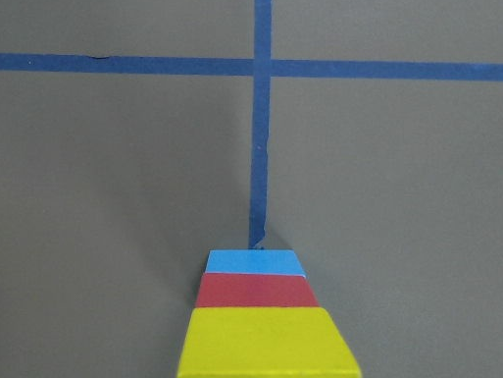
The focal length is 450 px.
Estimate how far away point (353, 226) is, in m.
0.27
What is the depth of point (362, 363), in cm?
27.5
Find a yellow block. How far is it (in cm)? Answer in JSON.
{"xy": [241, 351], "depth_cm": 14.4}
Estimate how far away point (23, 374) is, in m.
0.28
